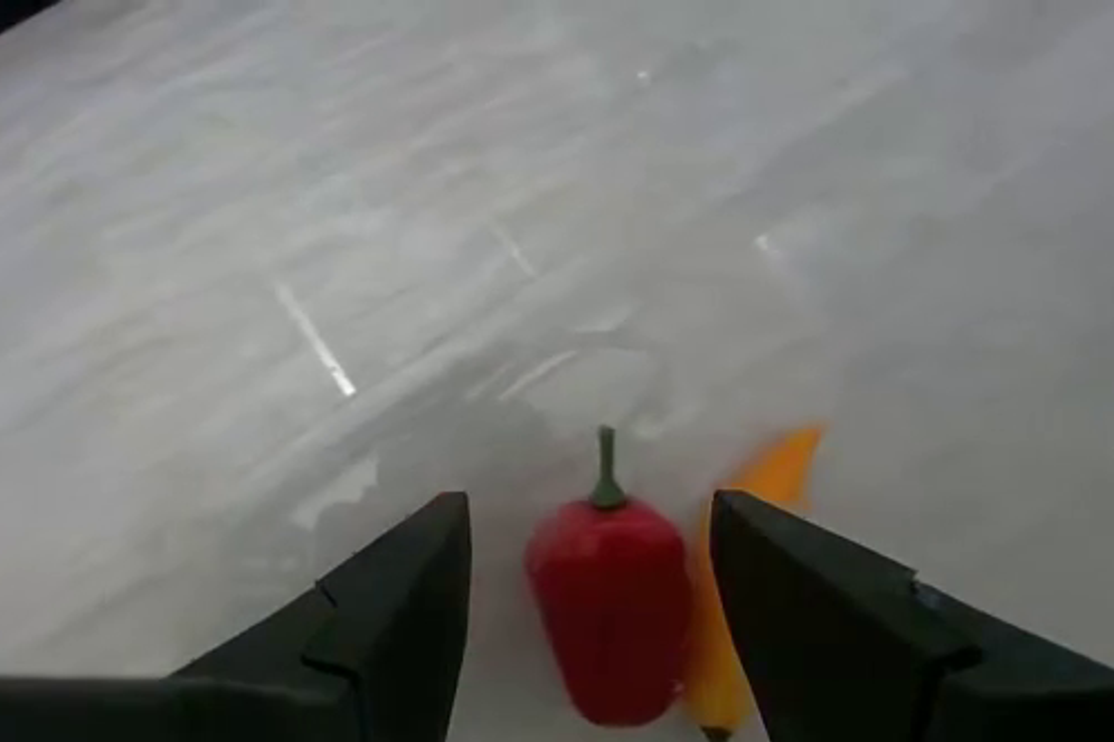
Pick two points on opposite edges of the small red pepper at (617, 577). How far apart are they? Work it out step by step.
Physical size ≈ 2.4 cm
Endpoints: (537, 603), (684, 556)
Size in pixels = √((684 - 537)² + (603 - 556)²) = 154 px
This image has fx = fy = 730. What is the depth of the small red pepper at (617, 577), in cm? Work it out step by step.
Depth = focal length × physical size / size in pixels = 730 × 2.4 / 154 = 11.4 cm
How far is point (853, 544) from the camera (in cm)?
8.4
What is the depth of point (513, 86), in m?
0.13
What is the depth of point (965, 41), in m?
0.14
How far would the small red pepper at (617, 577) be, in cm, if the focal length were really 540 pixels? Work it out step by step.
Depth = focal length × physical size / size in pixels = 540 × 2.4 / 154 = 8.4 cm
